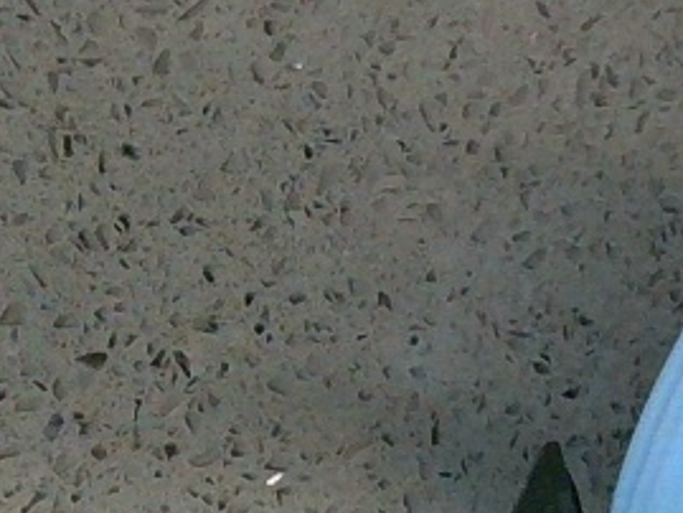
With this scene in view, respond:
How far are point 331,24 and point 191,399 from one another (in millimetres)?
52

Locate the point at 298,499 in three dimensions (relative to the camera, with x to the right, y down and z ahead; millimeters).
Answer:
(-5, 31, 131)

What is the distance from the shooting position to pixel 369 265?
0.440 feet

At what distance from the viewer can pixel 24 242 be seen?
12.8 cm

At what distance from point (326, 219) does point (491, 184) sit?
0.075 ft

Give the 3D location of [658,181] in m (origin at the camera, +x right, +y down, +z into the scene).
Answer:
(0.045, -0.011, 0.139)

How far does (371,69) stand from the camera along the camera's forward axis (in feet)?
0.445

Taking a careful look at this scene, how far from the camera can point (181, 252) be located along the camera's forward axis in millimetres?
131

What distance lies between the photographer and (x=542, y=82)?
0.455 feet

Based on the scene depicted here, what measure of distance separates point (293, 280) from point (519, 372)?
32mm

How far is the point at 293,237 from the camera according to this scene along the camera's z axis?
0.133 metres

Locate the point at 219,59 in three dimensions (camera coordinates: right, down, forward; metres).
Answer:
(-0.015, -0.025, 0.133)

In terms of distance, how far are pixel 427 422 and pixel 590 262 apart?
3.1 cm

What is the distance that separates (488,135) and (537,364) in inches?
1.25

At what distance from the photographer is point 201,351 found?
0.131 meters

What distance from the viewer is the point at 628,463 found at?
0.277 ft

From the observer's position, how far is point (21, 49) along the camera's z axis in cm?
12.9
